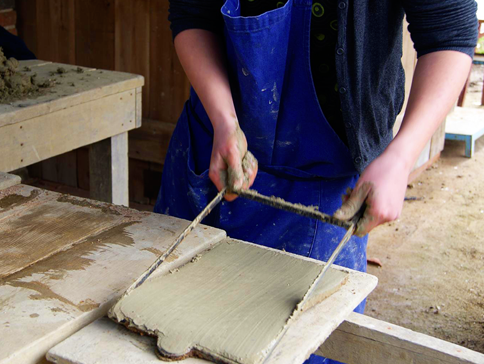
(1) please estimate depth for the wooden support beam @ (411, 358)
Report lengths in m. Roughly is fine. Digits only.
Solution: 1.7
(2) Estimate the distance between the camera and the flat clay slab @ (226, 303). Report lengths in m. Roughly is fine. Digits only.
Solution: 1.6
